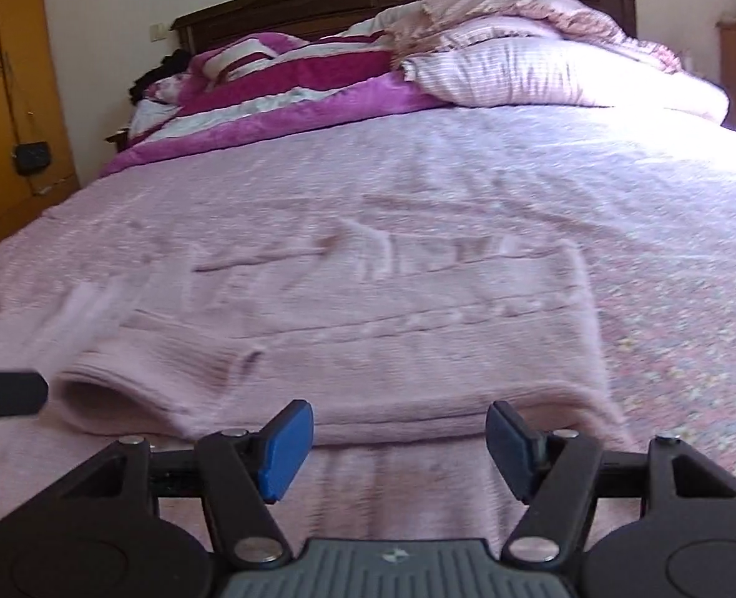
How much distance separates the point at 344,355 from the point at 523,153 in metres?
0.523

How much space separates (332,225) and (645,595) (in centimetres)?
41.7

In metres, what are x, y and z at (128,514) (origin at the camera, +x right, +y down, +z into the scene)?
(-0.037, 0.033, 0.059)

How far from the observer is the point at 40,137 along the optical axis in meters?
1.982

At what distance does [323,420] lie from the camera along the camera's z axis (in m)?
0.198

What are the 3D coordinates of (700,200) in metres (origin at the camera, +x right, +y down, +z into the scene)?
(0.363, -0.111, 0.409)

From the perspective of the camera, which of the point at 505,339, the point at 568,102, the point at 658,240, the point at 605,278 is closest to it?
the point at 505,339

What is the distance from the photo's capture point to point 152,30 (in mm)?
1887

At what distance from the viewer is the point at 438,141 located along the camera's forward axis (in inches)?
30.11

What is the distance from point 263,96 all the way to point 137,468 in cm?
161.7

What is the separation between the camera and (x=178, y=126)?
1471 mm

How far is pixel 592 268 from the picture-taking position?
307mm

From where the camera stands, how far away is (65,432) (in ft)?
0.719

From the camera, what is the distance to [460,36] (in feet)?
3.427

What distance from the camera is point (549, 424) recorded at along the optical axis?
17.7 centimetres

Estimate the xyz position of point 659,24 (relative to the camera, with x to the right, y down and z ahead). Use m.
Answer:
(1.318, -1.282, 1.558)

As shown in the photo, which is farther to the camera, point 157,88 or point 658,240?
point 157,88

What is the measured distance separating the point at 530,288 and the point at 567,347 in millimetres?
62

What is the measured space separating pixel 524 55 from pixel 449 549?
121.0 centimetres

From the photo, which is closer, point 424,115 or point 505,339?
point 505,339

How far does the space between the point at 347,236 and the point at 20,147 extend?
7.932 feet

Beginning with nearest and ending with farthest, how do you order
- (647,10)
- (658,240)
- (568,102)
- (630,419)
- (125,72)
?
1. (630,419)
2. (658,240)
3. (568,102)
4. (647,10)
5. (125,72)

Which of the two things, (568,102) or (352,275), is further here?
(568,102)
